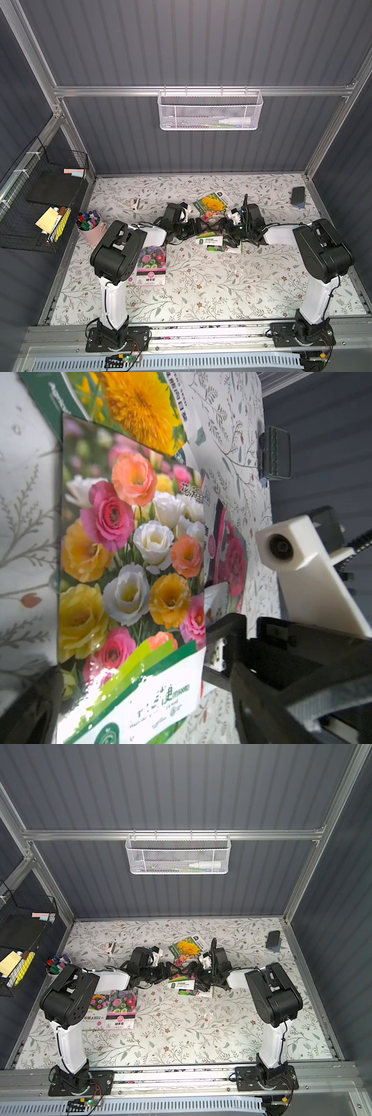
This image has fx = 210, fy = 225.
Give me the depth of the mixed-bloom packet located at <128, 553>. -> It's roughly 11.9 cm from the lens.
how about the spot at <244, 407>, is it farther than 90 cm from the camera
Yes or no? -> No.
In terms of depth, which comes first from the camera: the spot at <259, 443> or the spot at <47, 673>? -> The spot at <47, 673>, I think.
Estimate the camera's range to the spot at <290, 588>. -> The camera is 16.8 cm from the spot at <290, 588>.
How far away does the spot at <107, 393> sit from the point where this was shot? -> Maybe 11.9 cm.
